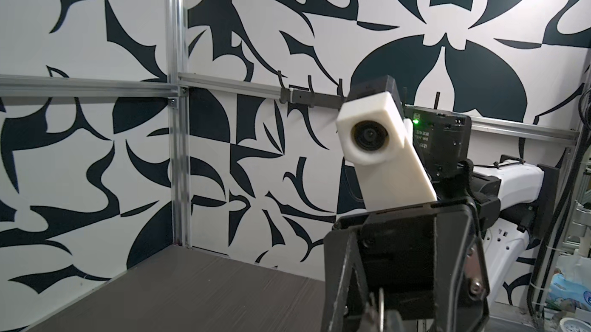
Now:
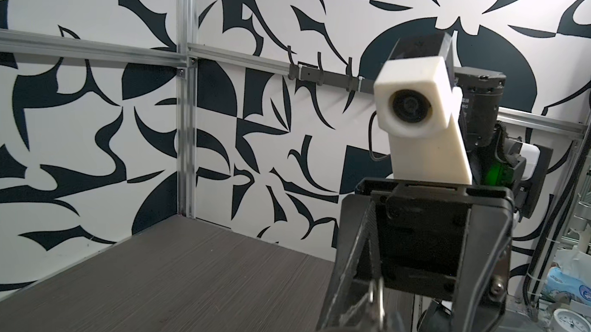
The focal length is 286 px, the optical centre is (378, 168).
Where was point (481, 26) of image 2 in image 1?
[467, 41]
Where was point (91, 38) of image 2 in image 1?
[80, 76]
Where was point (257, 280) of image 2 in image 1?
[257, 309]
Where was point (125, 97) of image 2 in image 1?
[116, 130]
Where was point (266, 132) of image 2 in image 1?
[260, 156]
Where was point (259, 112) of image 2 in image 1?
[252, 136]
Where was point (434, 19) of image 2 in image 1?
[421, 36]
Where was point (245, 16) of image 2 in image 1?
[234, 43]
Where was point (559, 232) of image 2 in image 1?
[559, 238]
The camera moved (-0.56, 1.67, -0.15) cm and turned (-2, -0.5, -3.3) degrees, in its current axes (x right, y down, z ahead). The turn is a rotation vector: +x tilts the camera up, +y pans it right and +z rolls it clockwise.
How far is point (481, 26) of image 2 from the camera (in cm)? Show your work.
In image 1: (467, 41)
Lens distortion: small, but non-square pixels can throw off triangulation
Depth ≈ 65.0 cm
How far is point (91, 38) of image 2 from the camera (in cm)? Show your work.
In image 1: (80, 76)
Lens distortion: small, but non-square pixels can throw off triangulation
Depth ≈ 56.8 cm
